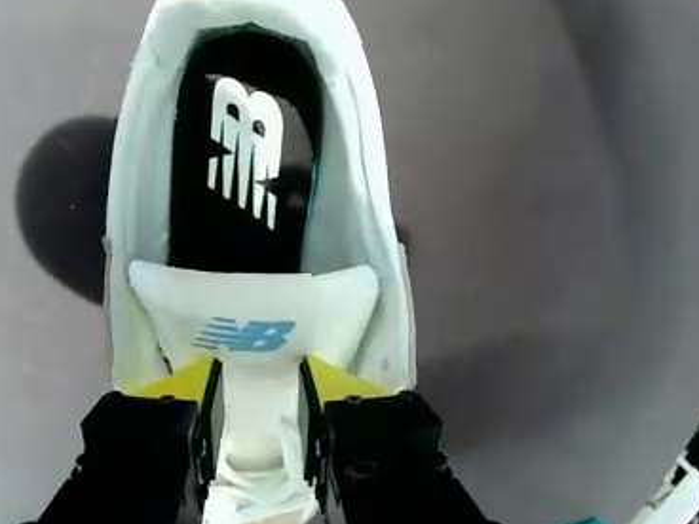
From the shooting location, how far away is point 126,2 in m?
0.151

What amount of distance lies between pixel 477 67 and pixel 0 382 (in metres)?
0.368

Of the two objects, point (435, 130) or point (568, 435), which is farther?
point (568, 435)

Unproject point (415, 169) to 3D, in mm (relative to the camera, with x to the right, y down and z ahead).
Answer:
(36, -48, 211)

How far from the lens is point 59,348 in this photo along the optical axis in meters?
0.193

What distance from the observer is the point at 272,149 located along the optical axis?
14.6 cm

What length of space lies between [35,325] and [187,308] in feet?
0.560

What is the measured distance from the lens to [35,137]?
158 mm

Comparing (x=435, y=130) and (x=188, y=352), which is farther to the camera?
(x=435, y=130)

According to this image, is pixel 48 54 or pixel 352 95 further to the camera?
pixel 48 54

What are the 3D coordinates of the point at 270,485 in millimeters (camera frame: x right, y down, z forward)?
(-27, 94, 147)

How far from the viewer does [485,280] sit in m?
0.241

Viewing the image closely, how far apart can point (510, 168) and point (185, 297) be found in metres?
0.200

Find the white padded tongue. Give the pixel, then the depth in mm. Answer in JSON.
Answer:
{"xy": [253, 335], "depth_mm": 104}

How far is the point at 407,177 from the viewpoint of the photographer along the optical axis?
21.1 cm

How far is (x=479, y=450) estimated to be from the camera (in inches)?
11.30

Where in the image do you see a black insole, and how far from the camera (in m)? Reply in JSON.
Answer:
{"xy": [238, 147], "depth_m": 0.143}

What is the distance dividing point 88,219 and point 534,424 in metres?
0.357

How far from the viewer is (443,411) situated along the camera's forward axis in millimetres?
264
